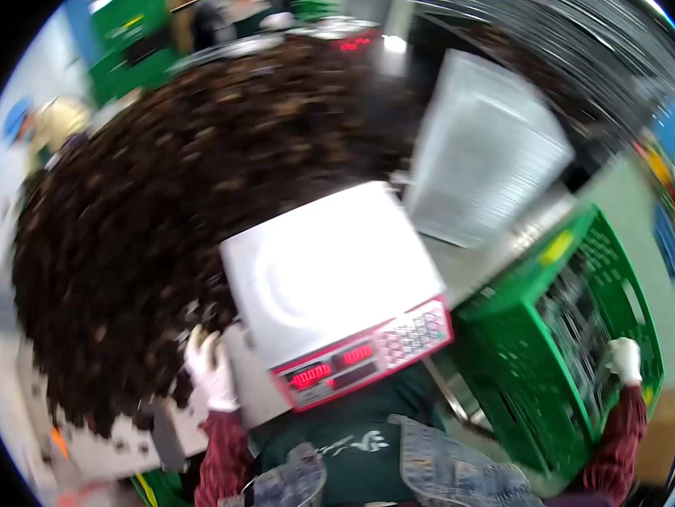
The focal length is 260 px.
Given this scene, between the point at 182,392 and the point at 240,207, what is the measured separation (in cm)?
39.8

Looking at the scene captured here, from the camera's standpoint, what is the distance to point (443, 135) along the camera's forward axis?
0.38 meters

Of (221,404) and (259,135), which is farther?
(259,135)

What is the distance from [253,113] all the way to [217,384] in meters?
0.49

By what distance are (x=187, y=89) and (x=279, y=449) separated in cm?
74.5

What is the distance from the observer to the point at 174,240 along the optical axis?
1.532 ft

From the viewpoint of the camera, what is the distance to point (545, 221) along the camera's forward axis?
557 millimetres

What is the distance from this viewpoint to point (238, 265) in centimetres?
39.4

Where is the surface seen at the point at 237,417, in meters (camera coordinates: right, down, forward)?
(-0.193, 0.298, 0.384)

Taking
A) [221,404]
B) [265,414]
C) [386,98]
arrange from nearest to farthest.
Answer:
[221,404] < [265,414] < [386,98]

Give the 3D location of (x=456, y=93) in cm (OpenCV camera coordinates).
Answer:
(18.8, -26.9, 33.6)

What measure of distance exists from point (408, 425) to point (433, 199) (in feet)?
1.32

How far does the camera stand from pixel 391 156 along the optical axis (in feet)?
1.90

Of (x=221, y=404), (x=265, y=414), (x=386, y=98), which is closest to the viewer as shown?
(x=221, y=404)

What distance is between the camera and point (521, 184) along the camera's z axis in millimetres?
319

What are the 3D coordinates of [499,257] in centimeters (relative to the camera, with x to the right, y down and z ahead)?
(39.5, 0.7, 54.7)

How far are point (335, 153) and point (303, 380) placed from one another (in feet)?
1.42

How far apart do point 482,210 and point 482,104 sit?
204 millimetres

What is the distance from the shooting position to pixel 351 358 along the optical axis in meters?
0.38

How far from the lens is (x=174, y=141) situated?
0.40 metres

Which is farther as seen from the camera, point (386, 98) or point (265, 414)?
point (386, 98)

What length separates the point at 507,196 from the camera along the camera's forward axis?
354 millimetres
